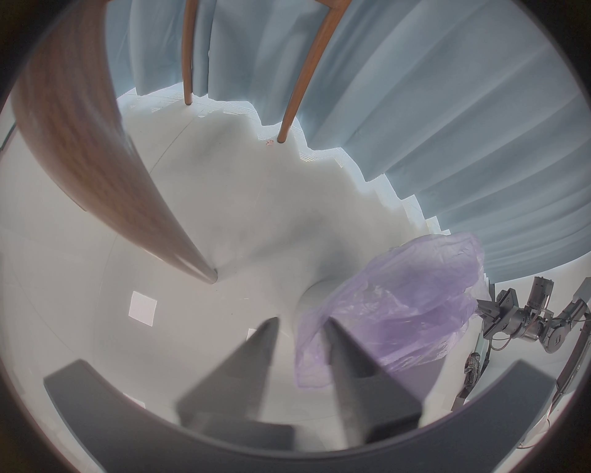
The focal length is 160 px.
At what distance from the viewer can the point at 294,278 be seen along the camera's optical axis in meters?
0.354

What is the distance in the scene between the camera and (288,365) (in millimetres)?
296

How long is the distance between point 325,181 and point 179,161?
411 millimetres

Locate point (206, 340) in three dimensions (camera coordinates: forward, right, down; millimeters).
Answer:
(253, -173, 201)

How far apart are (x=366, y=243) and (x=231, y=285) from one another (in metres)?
0.398

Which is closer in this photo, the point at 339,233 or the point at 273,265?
the point at 273,265

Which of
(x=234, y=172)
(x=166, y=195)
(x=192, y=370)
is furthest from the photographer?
(x=234, y=172)

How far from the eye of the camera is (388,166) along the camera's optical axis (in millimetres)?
408

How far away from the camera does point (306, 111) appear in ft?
1.343

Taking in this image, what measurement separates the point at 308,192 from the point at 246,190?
0.552ft

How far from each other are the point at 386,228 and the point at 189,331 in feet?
2.108

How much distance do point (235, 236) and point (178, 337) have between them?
0.775 ft

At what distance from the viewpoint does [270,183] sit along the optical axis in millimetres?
397

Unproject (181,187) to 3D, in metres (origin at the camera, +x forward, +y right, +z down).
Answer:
(0.308, -0.259, -0.112)

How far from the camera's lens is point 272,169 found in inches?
16.22

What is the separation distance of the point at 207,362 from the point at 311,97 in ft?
2.314

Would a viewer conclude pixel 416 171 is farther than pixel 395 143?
Yes

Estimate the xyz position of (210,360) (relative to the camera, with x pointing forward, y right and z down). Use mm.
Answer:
(244, -167, 244)

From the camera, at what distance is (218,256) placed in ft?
1.007

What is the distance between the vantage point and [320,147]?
18.10 inches

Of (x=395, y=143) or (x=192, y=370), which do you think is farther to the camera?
(x=395, y=143)

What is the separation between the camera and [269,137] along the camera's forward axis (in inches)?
17.31

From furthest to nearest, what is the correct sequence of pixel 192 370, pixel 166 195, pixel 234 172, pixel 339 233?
pixel 339 233 → pixel 234 172 → pixel 166 195 → pixel 192 370
